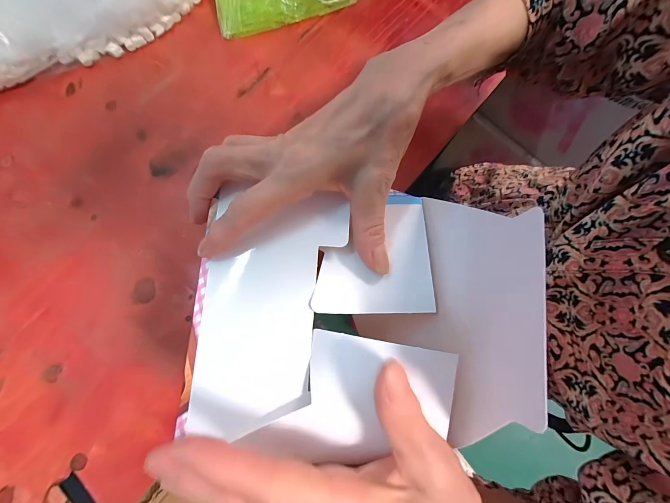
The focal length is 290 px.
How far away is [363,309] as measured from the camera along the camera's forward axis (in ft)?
0.570

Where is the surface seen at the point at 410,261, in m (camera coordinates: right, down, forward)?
(0.049, 0.006, 0.189)

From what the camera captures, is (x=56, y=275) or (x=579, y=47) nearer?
(x=579, y=47)

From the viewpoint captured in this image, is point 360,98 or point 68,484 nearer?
point 360,98

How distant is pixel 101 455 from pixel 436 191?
1.698ft

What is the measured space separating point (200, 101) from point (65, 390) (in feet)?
1.152

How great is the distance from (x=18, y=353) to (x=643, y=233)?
1.871ft

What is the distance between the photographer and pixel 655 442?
0.184 m

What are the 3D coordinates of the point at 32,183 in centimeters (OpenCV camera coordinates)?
(-35.0, -7.9, 33.5)

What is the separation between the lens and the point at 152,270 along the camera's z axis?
32.4 cm

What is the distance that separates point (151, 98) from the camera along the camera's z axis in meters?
0.355

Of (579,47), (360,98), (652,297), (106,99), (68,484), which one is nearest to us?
(360,98)

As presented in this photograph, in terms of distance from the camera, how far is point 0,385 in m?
0.300

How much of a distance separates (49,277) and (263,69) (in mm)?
345

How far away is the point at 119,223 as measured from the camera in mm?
331

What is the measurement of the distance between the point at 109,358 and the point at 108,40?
374mm

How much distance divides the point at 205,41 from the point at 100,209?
0.811ft

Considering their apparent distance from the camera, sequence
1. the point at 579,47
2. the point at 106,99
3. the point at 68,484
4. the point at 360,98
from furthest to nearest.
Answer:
1. the point at 106,99
2. the point at 68,484
3. the point at 579,47
4. the point at 360,98

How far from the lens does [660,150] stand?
0.199m

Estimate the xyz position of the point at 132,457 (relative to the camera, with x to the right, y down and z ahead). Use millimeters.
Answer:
(-199, 202, 284)

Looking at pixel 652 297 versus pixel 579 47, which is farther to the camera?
pixel 579 47

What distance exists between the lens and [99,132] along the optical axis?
347 millimetres

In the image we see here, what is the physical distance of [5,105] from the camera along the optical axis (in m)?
0.353
